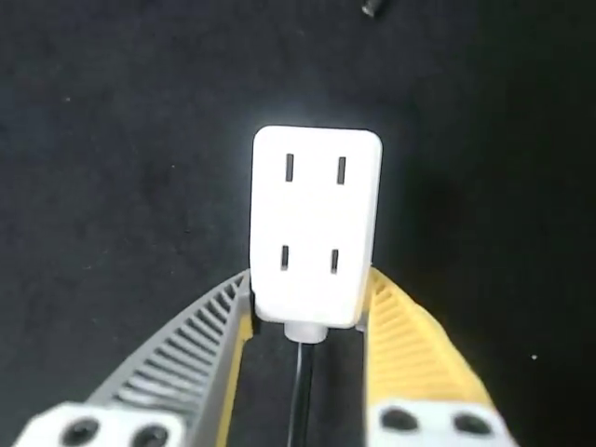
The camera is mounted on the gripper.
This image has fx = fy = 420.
(1) For this photo, is the white outlet block @ (x=315, y=223) or point (x=500, y=348) closer to the camera? Reply in plain English.
Solution: the white outlet block @ (x=315, y=223)
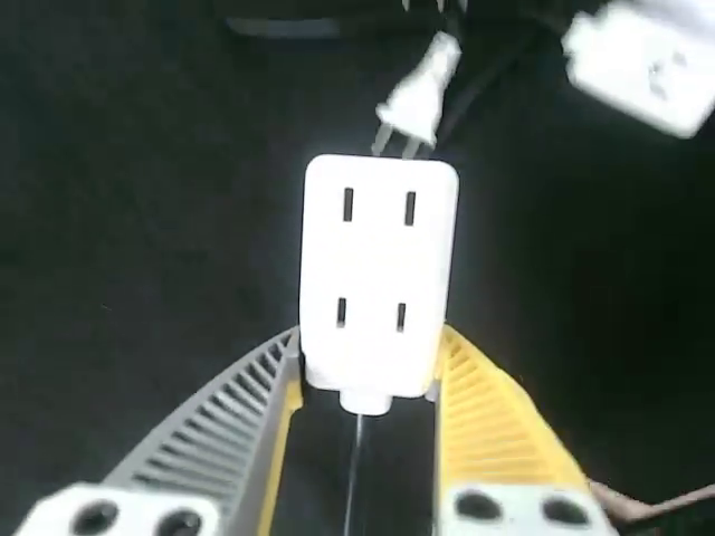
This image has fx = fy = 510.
(2) For this photo, is point (x=98, y=288) or the white double outlet @ (x=379, y=269) closer to the camera? Reply in plain English.
Solution: the white double outlet @ (x=379, y=269)
